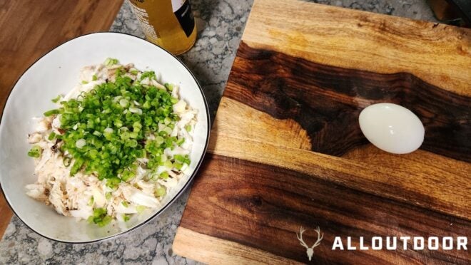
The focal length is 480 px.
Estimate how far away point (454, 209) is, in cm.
37.4
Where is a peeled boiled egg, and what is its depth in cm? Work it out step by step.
Location: (392, 127)
Edges: (360, 115), (423, 140)
Size in the image = √((423 - 360)² + (140 - 115)²) = 68 px
Actual size ≈ 5.5 cm
Depth = focal length × actual size / size in the image = 480 × 5.5 / 68 = 38.8 cm
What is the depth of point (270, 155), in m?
0.40
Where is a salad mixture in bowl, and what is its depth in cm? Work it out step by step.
Location: (111, 144)
Edges: (41, 201), (178, 90)
Size in the image = √((178 - 41)² + (201 - 90)²) = 176 px
Actual size ≈ 14.8 cm
Depth = focal length × actual size / size in the image = 480 × 14.8 / 176 = 40.4 cm
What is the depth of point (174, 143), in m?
0.40
